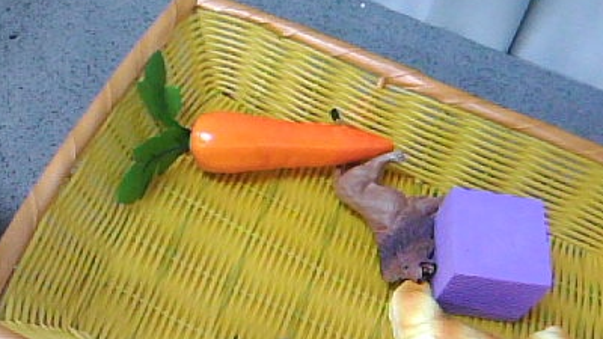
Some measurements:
Suppose the lens faces north horizontally: is the purple block @ 492,247 more to the west or east of the image centre?
(A) east (B) west
A
If the carrot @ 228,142 is to end up where the purple block @ 492,247 is now, must it go right or left in the camera view?
(A) left (B) right
B
If detections are sorted by top-left-origin y in descending order, which comes first, the carrot or the purple block @ 492,247?
(A) the purple block (B) the carrot
A
If an object sitting exactly at the photo's centre swapped places with the yellow basket @ 157,300, which way would the yellow basket @ 157,300 move, left or right?
(A) right (B) left
A
Would a person facing the camera need to reach to their right to get the yellow basket @ 157,300?
(A) no (B) yes
B
